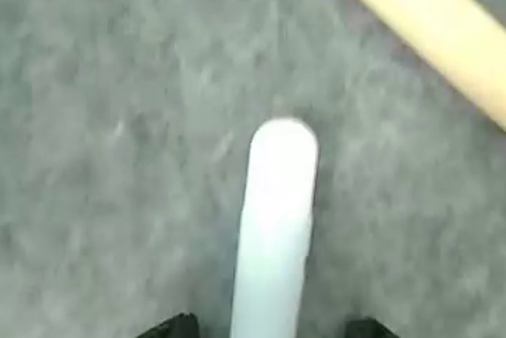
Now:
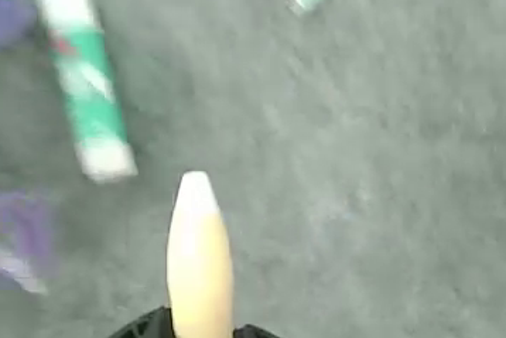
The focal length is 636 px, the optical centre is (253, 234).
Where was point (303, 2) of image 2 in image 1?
out of view
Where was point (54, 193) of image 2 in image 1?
out of view
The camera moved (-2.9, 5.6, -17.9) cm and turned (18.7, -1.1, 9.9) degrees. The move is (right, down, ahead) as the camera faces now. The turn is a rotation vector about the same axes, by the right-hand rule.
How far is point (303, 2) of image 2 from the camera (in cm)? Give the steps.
Match in image 1: out of view, so can't triangulate
Depth ≈ 29.1 cm
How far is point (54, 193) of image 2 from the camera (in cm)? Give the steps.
Match in image 1: out of view, so can't triangulate
Depth ≈ 28.8 cm
